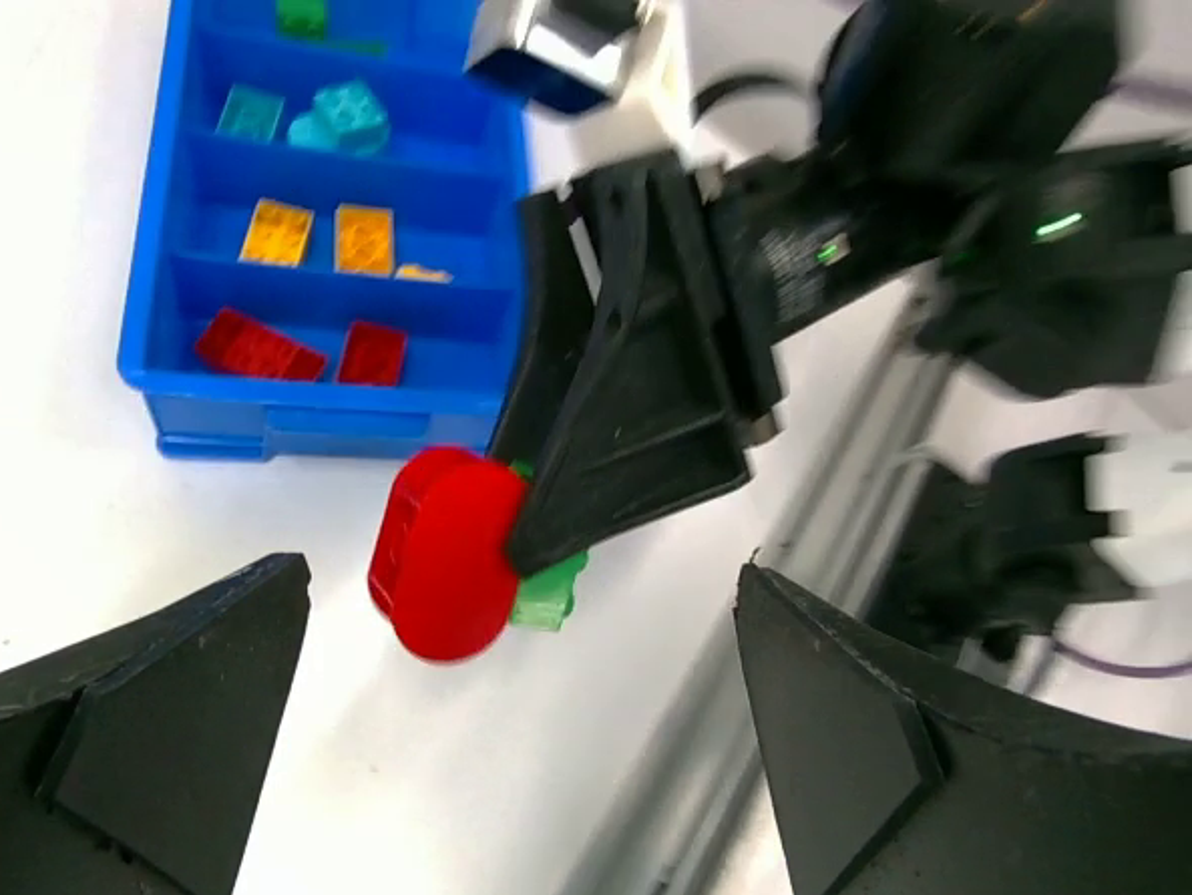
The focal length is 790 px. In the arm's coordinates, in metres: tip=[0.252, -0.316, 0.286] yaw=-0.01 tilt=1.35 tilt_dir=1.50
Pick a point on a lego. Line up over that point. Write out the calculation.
Lego: pixel (278, 232)
Going straight down, the gripper lands at: (374, 760)
Error right in the picture ≈ -0.089 m
Error up in the picture ≈ 0.283 m
Picture right, in the arm's axes = (cos(yaw), sin(yaw)) = (cos(-0.01), sin(-0.01)) = (1.000, -0.010)
Picture up, in the arm's axes = (-sin(yaw), cos(yaw)) = (0.010, 1.000)
Move = error right * picture right + error up * picture up = -0.089 * (1.000, -0.010) + 0.283 * (0.010, 1.000) = (-0.086, 0.284) m
New position = tip + move = (0.252, -0.316) + (-0.086, 0.284) = (0.166, -0.032) m
Length of the move = sqrt((-0.086)^2 + 0.284^2) = 0.297 m
Lined up to begin with (within 0.02 m)? 0.297 >= 0.02, so no
